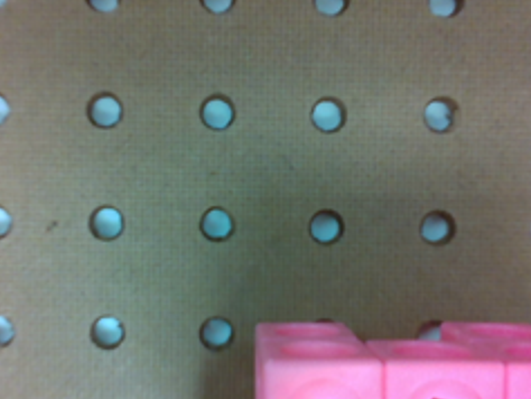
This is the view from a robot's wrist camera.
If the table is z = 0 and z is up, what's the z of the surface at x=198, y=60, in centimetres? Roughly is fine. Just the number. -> 0
